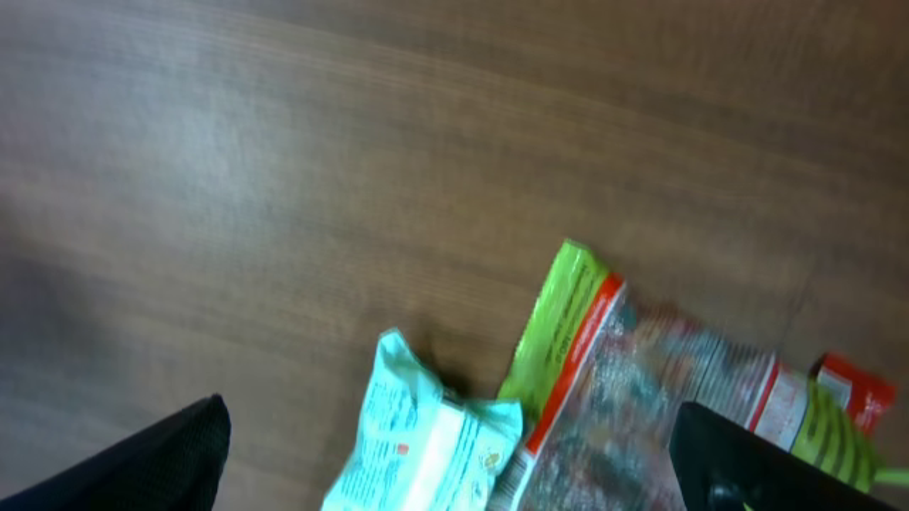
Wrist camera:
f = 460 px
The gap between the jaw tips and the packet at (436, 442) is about 12.2 cm.
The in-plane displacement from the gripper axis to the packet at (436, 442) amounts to 0.6 cm left and 9.1 cm down.
